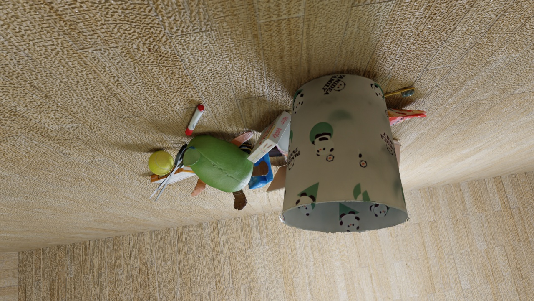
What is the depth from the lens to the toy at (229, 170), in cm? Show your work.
Opposite edges: (183, 164), (266, 164)
Physical span across the line of sight ≈ 21.3 cm
Span in the image = 266 - 183 = 83 px
Focal length ≈ 380 px
Distance = focal length · physical span / span in the image = 380 · 21.3 / 83 = 97.5 cm
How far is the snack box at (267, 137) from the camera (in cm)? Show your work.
Opposite edges: (282, 111), (255, 163)
Physical span across the line of sight ≈ 13.8 cm
Span in the image = √((282 - 255)² + (163 - 111)²) = 59 px
Distance = focal length · physical span / span in the image = 380 · 13.8 / 59 = 88.9 cm
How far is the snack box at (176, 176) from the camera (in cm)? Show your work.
Opposite edges: (151, 182), (193, 171)
Physical span across the line of sight ≈ 14.0 cm
Span in the image = √((193 - 151)² + (182 - 171)²) = 43 px
Distance = focal length · physical span / span in the image = 380 · 14.0 / 43 = 123.7 cm
